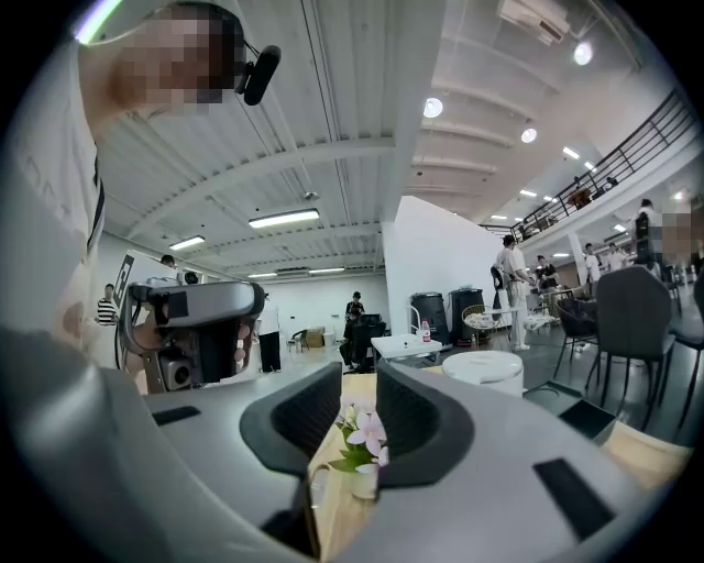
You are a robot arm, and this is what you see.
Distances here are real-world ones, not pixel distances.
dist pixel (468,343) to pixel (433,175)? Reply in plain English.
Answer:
They're about 20.1 ft apart.
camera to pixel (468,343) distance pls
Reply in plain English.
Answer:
Looks like 7.9 ft.
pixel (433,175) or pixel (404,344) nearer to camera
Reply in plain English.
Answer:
Should be pixel (404,344).
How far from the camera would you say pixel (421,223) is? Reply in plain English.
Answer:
I'd estimate 10.8 ft.
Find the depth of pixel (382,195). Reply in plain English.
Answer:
8.0 ft or so.
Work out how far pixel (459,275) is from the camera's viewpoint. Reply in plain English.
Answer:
About 10.5 ft.
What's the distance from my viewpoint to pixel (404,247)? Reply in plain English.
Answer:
About 10.2 ft.
